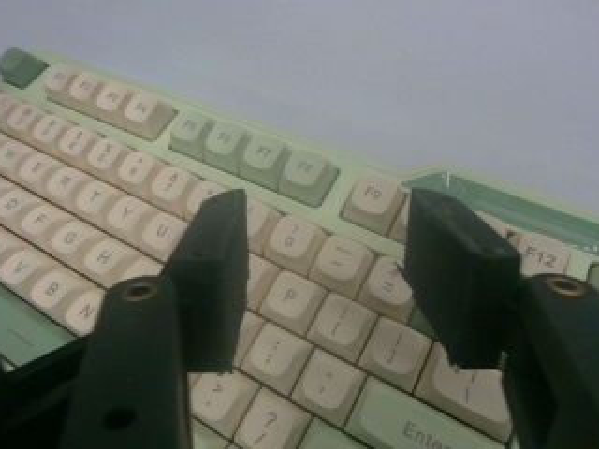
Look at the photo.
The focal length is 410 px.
Please report how much more distance separates the camera from point [4, 38] than from point [332, 214]. (Unit: centimeters)
My estimate is 14.7 cm.
I need to know which is nearer the camera, point [575, 64] or point [240, 184].
It looks like point [240, 184] is nearer.
how about point [272, 246], is it farther than 10 cm from the camera
(Y/N)
Y.
Compute the depth of point [120, 45] in camera coordinates. (Unit: centimeters)
It's roughly 28.0 cm from the lens.
